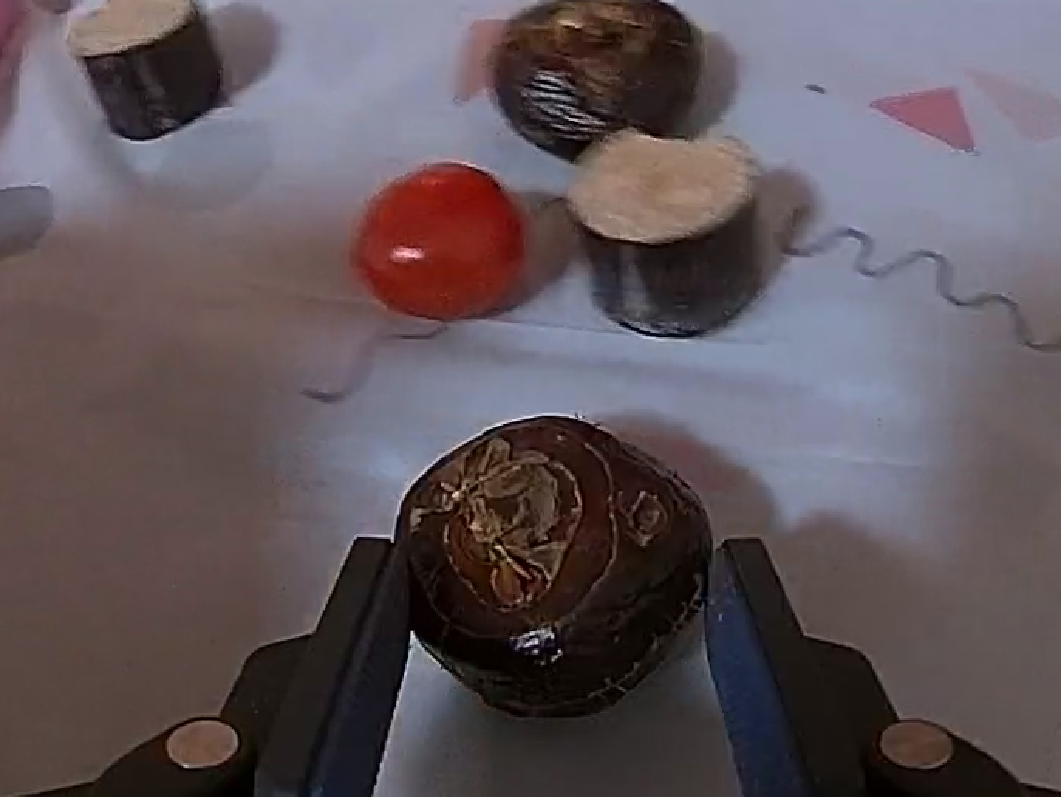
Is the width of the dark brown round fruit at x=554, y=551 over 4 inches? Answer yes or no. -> no
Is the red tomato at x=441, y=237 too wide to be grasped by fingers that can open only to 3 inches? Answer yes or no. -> no
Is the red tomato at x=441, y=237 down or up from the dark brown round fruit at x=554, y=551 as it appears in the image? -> up
